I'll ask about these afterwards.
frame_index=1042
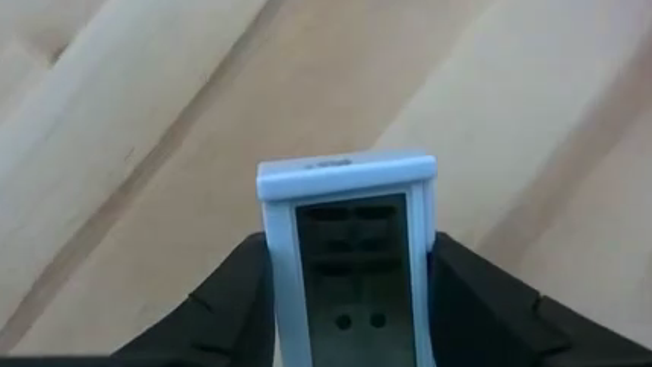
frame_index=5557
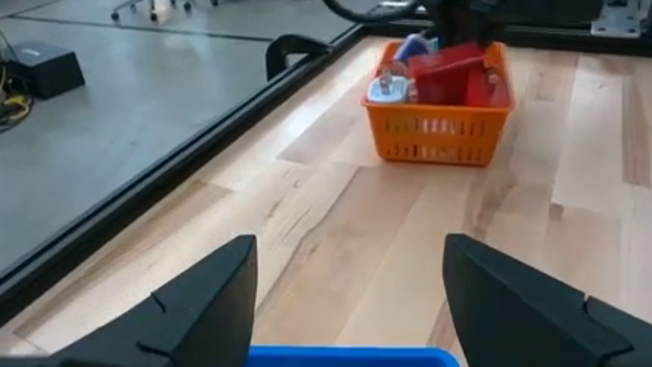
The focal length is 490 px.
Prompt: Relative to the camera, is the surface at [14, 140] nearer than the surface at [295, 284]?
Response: no

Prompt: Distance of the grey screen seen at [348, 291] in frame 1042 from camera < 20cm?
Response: yes

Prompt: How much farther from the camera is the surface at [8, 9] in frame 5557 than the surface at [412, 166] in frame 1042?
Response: 444.2cm

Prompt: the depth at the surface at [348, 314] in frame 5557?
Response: 28.3cm

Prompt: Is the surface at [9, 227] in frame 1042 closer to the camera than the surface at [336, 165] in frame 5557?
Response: yes

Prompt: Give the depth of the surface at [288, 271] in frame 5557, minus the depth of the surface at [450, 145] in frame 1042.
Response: 16.5cm

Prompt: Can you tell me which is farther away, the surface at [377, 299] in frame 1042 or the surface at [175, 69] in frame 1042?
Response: the surface at [175, 69] in frame 1042

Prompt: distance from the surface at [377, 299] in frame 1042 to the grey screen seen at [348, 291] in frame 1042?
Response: 0.6cm

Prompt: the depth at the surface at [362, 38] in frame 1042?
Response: 14.7cm

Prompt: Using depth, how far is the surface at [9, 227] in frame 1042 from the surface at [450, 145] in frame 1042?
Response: 13.2cm

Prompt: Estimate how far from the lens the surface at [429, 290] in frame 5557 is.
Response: 29.3cm

